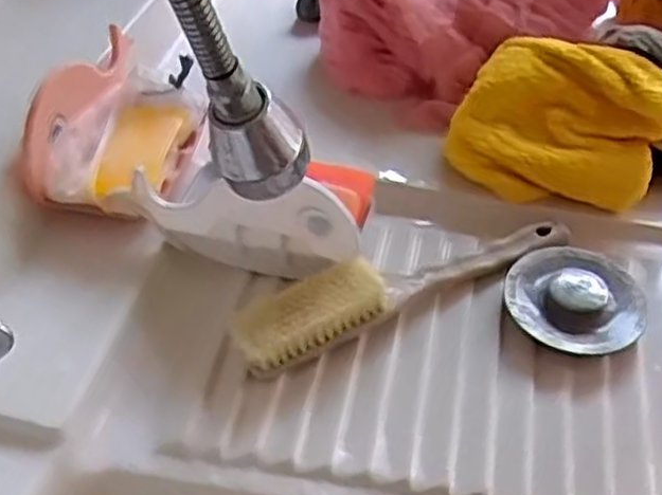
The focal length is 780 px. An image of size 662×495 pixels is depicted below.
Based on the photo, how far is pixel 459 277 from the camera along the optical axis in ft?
1.619

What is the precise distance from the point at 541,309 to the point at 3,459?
12.06 inches

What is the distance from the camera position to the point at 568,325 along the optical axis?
45.6 cm

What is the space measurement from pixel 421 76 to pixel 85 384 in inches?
13.66

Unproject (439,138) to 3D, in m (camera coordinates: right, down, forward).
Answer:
(0.086, -0.088, 0.619)

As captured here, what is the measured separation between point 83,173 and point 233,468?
0.697 ft

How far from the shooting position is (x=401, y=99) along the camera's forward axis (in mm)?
631

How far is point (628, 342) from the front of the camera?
45.0cm

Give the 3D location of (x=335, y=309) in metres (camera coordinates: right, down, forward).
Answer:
(0.002, 0.036, 0.450)

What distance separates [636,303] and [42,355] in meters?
0.346

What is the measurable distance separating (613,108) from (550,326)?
0.168 m

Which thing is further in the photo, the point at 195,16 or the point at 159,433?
the point at 159,433

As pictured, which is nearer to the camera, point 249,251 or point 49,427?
point 49,427

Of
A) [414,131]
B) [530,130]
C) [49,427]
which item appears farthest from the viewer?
[414,131]

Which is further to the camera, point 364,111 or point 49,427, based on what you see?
point 364,111

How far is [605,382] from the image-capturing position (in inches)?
17.53

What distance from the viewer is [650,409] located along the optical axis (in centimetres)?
43.9

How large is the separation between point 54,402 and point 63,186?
0.480 ft

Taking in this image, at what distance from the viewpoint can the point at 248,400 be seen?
45.9cm

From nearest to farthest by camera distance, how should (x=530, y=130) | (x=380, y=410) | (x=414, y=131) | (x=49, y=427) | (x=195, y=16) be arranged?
(x=195, y=16) < (x=49, y=427) < (x=380, y=410) < (x=530, y=130) < (x=414, y=131)

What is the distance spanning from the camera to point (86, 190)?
0.499 meters

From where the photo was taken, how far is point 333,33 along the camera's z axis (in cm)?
63.0

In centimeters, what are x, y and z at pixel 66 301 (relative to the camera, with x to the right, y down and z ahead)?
(-15.5, 3.2, 45.8)
